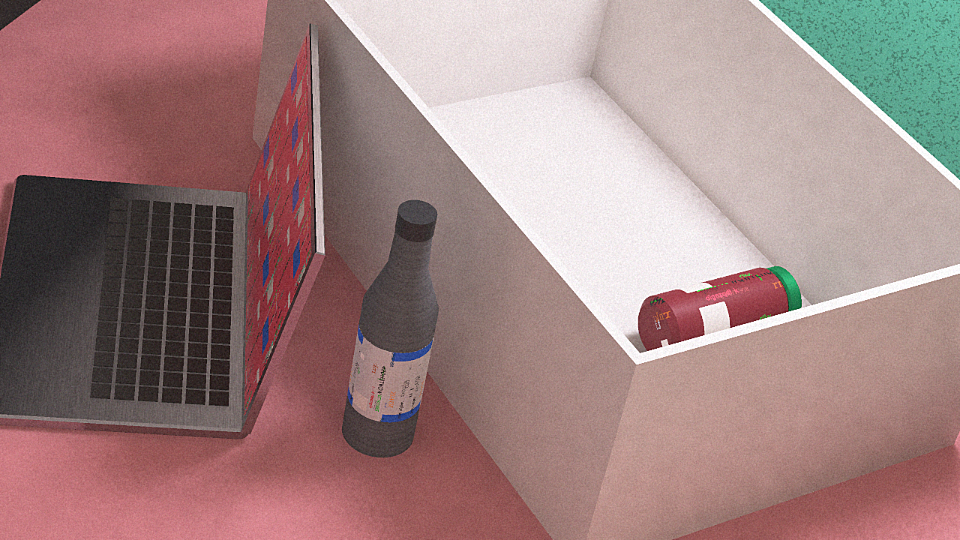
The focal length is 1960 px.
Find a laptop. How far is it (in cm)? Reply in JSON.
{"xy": [163, 288], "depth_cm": 169.1}
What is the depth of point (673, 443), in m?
1.485
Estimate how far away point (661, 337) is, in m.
1.715
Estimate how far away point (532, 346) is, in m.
1.518
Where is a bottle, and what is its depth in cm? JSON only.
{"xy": [394, 341], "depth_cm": 151.4}
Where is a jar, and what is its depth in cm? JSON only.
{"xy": [716, 305], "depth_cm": 172.1}
